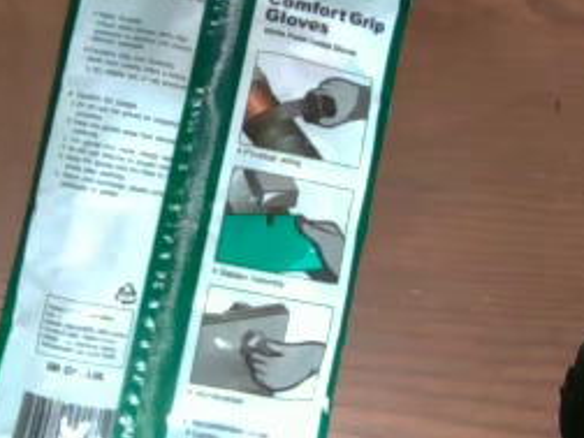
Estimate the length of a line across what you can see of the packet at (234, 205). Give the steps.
Real size ≈ 14.0 cm
Edges: (37, 167), (367, 231)
Apparent size = √((367 - 37)² + (231 - 167)²) = 336 px
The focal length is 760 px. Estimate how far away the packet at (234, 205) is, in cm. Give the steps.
Distance from the camera = focal length × real size / apparent size = 760 × 14.0 / 336 = 31.7 cm
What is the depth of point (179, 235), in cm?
30.9
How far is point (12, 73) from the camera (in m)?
0.313
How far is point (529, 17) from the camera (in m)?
0.335
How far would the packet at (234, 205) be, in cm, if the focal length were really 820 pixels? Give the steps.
Distance from the camera = focal length × real size / apparent size = 820 × 14.0 / 336 = 34.2 cm
